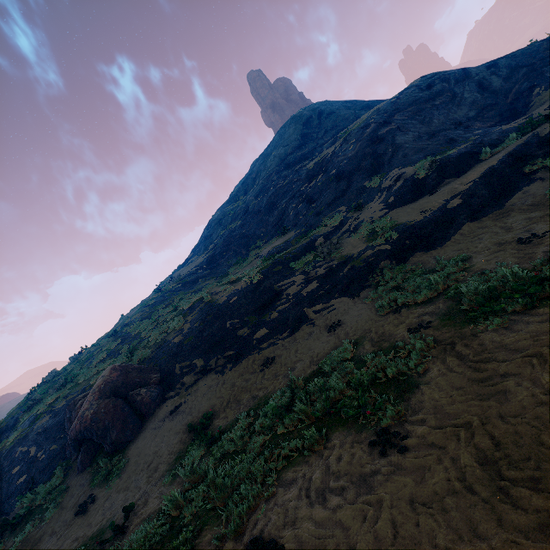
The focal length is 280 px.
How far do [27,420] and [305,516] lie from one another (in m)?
20.8

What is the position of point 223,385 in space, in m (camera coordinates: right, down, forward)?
(-1.94, 4.11, 10.24)

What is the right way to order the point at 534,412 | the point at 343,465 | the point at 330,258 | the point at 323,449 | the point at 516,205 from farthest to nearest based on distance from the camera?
the point at 330,258 → the point at 516,205 → the point at 323,449 → the point at 343,465 → the point at 534,412

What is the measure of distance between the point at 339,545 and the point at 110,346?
21.7 m

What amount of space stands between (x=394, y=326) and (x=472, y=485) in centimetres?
469

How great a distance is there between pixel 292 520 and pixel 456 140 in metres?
20.2

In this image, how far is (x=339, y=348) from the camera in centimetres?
762

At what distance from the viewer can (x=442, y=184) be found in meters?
13.4

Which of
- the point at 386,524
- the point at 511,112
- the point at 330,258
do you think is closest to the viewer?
the point at 386,524

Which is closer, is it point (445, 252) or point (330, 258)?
point (445, 252)

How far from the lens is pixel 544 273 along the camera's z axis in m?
5.03

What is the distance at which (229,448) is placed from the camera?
626 centimetres

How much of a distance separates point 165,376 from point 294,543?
1126cm

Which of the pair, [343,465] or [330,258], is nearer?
[343,465]

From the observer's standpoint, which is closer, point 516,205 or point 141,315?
point 516,205

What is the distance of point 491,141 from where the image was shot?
1434 centimetres

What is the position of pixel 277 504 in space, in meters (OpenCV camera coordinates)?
(0.03, 3.22, 3.86)

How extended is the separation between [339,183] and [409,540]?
20.1 m

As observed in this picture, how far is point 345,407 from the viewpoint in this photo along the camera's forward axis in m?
4.91

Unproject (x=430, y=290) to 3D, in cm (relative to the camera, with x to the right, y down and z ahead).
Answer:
(424, 41, 751)

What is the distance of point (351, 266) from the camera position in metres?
12.0

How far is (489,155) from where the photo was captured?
12945mm

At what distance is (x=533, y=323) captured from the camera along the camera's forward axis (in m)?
4.16
